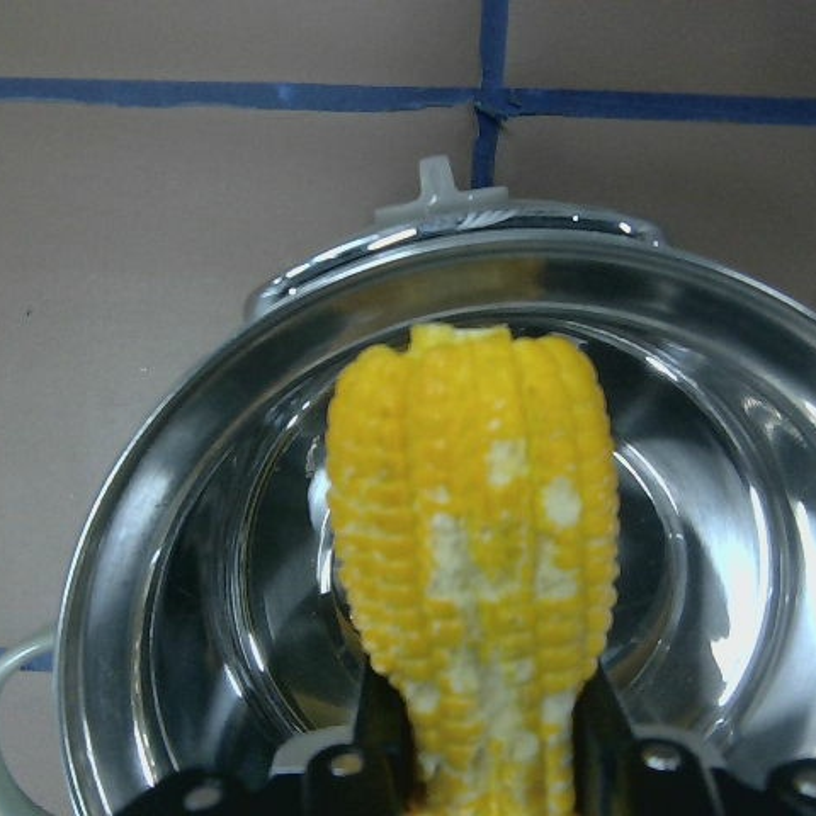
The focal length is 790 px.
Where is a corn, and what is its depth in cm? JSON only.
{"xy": [471, 500], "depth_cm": 12.0}
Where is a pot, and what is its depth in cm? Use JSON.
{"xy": [784, 621], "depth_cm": 26.5}
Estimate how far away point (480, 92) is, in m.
0.299
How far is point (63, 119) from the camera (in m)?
0.307
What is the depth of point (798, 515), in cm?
25.0
